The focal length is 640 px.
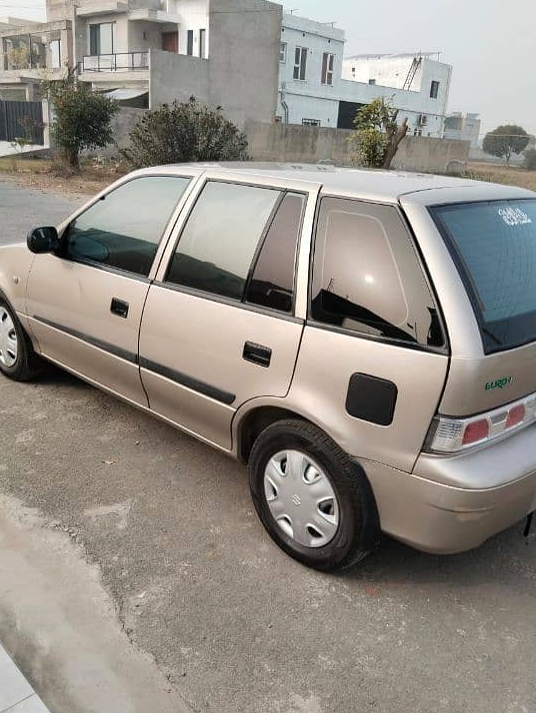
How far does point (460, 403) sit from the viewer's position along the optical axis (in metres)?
2.26

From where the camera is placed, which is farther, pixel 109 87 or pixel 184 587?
pixel 109 87

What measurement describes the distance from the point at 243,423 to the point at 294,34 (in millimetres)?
40014

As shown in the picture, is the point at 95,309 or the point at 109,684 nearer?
the point at 109,684

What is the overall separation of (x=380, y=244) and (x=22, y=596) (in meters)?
2.03

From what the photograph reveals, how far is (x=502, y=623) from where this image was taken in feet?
8.46

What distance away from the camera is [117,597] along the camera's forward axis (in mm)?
2615

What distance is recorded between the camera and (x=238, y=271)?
2996mm

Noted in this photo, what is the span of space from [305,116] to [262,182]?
3973 cm

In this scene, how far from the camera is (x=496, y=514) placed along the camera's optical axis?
242cm

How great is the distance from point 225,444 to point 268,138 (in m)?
27.9

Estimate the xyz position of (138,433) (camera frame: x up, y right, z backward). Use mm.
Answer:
(-485, -810, -3993)

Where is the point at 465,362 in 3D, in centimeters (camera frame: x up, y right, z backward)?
(-2, 70, -223)

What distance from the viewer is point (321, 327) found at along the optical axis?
2.60 m

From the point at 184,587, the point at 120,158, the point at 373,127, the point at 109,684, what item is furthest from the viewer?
the point at 120,158

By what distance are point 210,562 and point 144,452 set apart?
109 centimetres

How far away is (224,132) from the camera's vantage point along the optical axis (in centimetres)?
1846

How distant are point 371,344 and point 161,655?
1.40 meters

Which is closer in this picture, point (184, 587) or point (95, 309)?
point (184, 587)

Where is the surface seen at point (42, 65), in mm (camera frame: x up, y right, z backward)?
(19036, -14720, -41842)

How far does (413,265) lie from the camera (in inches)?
94.7

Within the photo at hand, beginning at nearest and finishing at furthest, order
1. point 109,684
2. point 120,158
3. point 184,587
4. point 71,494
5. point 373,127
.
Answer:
point 109,684 < point 184,587 < point 71,494 < point 373,127 < point 120,158

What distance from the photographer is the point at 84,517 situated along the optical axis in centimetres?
313
